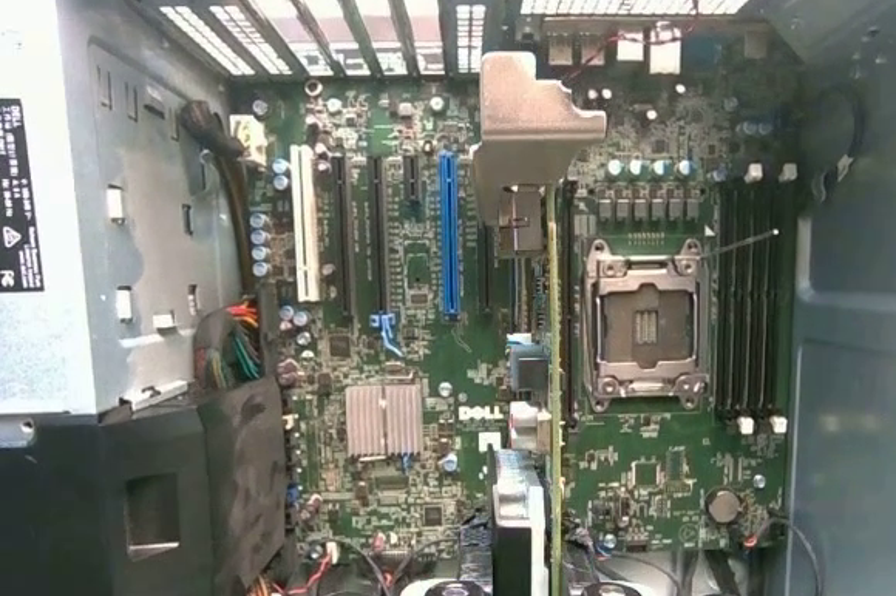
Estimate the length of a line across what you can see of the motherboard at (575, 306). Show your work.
Real span ≈ 30.6 cm
Edges: (278, 339), (791, 283)
Span in the image = √((791 − 278)² + (339 − 283)²) = 516 px
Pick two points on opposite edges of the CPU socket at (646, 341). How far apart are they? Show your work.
Real span ≈ 8.3 cm
Edges: (646, 257), (646, 396)
Span in the image = 396 − 257 = 139 px
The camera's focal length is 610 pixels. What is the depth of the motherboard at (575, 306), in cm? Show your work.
Distance = focal length × real span / span in the image = 610 × 30.6 / 516 = 36.2 cm
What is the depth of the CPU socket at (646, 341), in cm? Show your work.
Distance = focal length × real span / span in the image = 610 × 8.3 / 139 = 36.4 cm
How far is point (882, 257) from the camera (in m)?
0.290
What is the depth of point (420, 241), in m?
0.353
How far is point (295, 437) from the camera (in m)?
0.363
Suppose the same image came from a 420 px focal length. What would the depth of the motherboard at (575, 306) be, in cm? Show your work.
Distance = focal length × real span / span in the image = 420 × 30.6 / 516 = 24.9 cm
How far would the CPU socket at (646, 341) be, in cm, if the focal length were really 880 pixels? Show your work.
Distance = focal length × real span / span in the image = 880 × 8.3 / 139 = 52.5 cm
